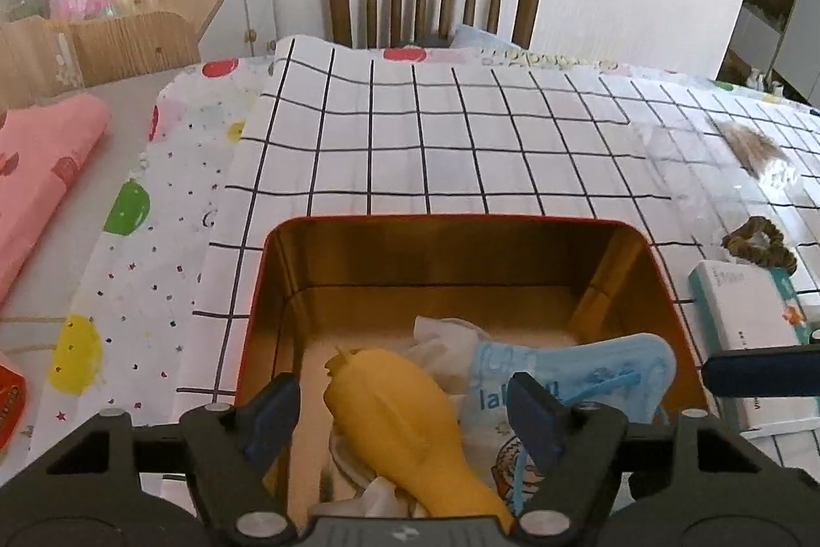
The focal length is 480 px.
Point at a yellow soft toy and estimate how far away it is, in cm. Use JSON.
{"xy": [389, 408], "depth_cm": 17.2}
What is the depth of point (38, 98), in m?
0.406
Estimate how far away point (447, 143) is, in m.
0.350
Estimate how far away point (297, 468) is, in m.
0.203
